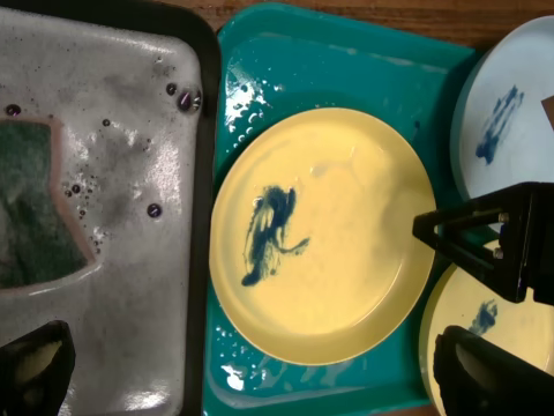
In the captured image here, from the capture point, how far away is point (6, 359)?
6.8 centimetres

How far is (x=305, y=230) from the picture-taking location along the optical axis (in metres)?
0.283

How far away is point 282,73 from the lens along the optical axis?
10.49 inches

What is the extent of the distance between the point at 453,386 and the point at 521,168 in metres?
0.336

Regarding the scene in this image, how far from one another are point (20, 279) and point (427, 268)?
0.941ft

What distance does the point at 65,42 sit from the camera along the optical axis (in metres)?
0.207

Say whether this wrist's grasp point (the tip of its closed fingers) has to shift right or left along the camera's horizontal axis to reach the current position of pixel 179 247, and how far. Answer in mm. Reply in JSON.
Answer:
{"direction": "left", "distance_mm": 58}

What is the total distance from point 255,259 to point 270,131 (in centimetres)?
9.1

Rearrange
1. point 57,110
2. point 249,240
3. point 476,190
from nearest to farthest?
point 57,110 → point 249,240 → point 476,190

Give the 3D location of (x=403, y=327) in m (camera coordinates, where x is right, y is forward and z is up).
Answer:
(0.109, 0.331, -0.104)

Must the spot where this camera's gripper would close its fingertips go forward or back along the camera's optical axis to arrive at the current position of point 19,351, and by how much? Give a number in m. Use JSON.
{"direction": "back", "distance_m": 0.023}

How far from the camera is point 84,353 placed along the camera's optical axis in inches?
8.91

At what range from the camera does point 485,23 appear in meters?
0.339

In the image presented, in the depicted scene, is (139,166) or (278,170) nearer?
(139,166)

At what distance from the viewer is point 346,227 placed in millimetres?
297

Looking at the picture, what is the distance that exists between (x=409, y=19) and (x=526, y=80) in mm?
122

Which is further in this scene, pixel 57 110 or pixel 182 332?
pixel 182 332

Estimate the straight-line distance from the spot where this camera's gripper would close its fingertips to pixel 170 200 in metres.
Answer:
0.161

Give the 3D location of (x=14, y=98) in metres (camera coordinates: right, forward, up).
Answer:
(-0.147, 0.200, 0.061)

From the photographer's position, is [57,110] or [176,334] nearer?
[57,110]

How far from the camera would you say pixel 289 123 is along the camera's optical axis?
0.836ft

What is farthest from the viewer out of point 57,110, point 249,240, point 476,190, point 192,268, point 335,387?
point 476,190

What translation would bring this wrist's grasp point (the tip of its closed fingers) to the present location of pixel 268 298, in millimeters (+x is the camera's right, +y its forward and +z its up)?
(0, 182, -33)

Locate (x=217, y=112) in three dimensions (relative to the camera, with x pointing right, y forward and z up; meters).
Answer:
(-0.034, 0.213, 0.054)

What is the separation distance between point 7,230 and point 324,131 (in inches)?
8.26

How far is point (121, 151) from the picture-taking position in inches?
8.84

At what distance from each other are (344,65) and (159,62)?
0.450ft
